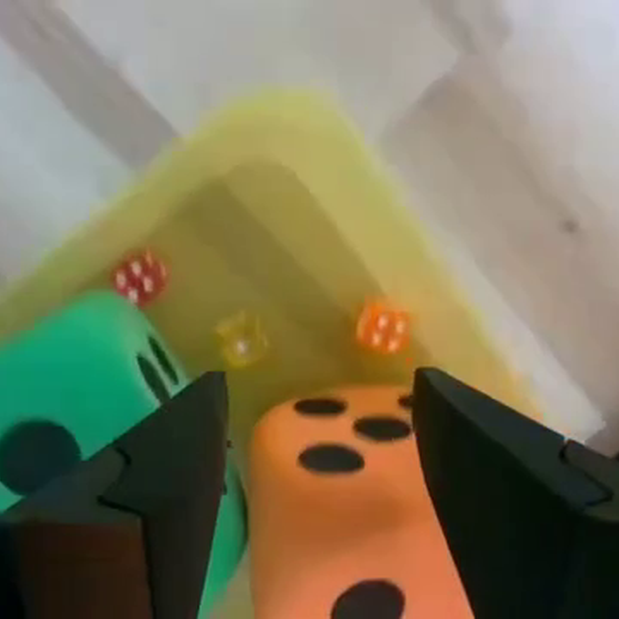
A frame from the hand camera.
<question>Should a planner that only sees the right half of the picture be able to grasp the green die located at [26, 451]?</question>
<answer>no</answer>
<question>If you push the green die located at [26, 451] sideways from its right side, as seen from the camera, does it move toward the gripper or away from the gripper?</question>
<answer>away from the gripper</answer>
